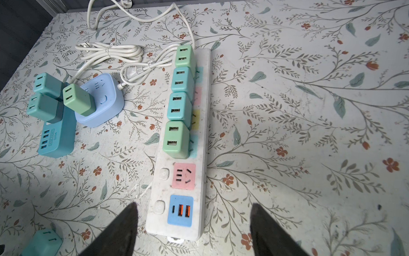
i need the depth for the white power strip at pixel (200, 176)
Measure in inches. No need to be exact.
roughly 9 inches

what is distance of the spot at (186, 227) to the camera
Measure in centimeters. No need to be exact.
roughly 20 centimeters

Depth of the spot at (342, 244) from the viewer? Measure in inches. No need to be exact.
roughly 8 inches

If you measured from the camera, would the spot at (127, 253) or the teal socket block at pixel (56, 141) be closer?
the spot at (127, 253)

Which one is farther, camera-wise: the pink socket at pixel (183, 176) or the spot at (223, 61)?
the spot at (223, 61)

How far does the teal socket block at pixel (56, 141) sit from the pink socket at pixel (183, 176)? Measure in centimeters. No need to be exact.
roughly 27 centimeters

